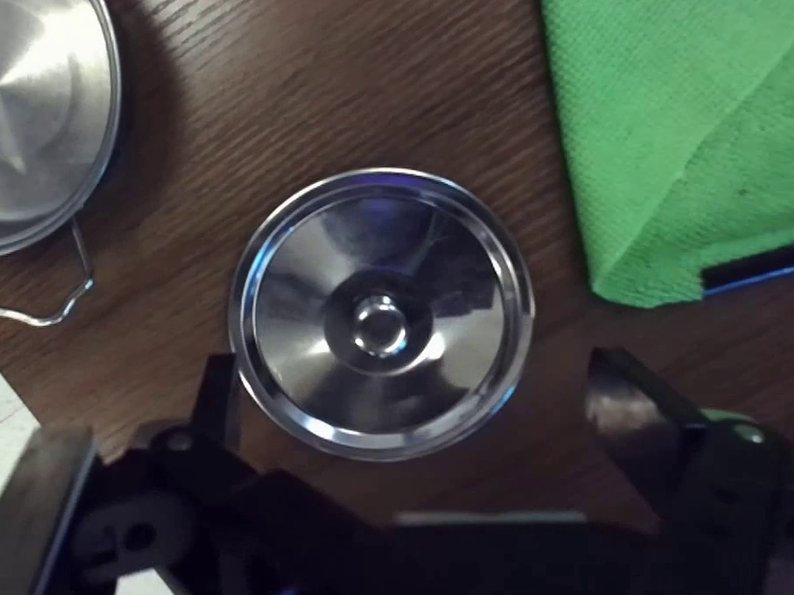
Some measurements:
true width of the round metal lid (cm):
9.5
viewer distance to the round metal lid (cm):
20.5
